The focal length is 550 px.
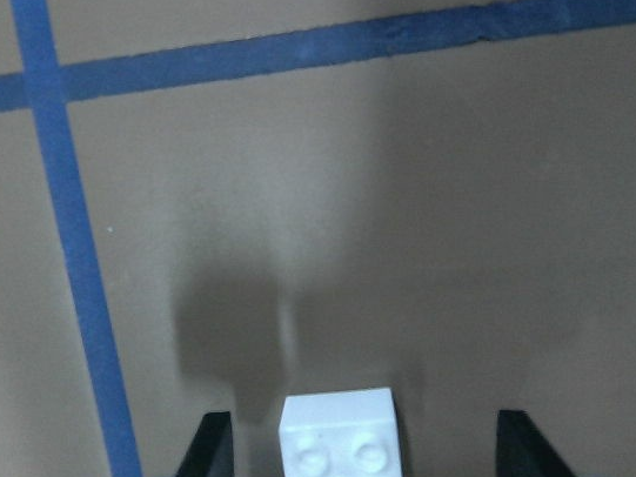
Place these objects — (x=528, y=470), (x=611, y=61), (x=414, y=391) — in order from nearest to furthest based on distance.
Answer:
(x=528, y=470), (x=611, y=61), (x=414, y=391)

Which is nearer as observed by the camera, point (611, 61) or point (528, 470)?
point (528, 470)

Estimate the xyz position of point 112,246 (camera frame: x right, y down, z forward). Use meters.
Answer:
(-0.061, 0.002, 0.164)

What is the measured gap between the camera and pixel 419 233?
0.157 meters

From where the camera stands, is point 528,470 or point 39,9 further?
point 39,9

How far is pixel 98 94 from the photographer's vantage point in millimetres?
155

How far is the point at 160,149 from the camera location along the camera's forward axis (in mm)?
157

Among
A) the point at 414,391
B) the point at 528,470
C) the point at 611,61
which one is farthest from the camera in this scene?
the point at 414,391

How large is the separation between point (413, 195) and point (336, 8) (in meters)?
0.055

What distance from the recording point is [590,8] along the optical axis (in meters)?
0.143

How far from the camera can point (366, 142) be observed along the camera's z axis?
0.154m

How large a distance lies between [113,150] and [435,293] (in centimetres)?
10.3

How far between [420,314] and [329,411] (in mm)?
39

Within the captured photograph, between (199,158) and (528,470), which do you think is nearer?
(528,470)

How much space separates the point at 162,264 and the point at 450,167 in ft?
0.292

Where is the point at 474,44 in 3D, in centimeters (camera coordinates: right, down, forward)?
(4.2, -5.3, 14.7)

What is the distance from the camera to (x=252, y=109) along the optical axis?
6.05 inches

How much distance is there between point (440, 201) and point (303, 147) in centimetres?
4.2

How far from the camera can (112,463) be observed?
0.177 m

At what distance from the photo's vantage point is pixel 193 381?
0.558 ft

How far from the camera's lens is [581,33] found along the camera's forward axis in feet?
0.475

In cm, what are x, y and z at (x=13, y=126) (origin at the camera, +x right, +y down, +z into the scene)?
(-8.8, -3.3, 15.9)
